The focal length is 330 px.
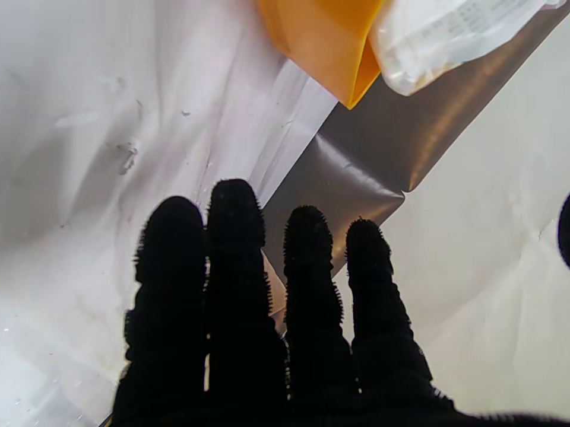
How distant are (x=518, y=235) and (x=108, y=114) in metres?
0.54

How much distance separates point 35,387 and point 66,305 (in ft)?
0.32

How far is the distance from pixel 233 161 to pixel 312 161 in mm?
279

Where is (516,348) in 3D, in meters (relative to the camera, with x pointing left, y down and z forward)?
(-0.370, 0.216, 0.483)

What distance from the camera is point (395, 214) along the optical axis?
51.0 centimetres

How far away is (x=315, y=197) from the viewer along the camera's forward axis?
549 millimetres

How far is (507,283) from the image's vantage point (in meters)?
0.47

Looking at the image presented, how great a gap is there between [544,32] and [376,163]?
0.29 meters

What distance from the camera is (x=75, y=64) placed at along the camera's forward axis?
0.336 feet

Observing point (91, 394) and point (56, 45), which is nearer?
point (56, 45)

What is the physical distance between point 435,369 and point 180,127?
21.91 inches

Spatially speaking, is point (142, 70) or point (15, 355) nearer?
point (142, 70)

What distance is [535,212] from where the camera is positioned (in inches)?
17.74

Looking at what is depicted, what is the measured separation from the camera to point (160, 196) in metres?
0.21

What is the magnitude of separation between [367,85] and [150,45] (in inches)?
5.21

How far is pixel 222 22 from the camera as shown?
0.472 feet

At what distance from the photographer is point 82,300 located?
8.56 inches

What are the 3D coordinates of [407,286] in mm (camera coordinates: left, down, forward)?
(-202, 120, 519)

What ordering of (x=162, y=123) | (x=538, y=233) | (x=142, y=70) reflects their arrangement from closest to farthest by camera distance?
(x=142, y=70) → (x=162, y=123) → (x=538, y=233)

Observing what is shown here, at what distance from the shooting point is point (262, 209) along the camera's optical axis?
1.891 ft

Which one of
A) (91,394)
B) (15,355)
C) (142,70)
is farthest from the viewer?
(91,394)

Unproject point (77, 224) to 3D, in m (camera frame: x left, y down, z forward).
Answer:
(0.096, 0.005, 0.158)

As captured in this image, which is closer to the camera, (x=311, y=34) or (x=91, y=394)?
(x=311, y=34)
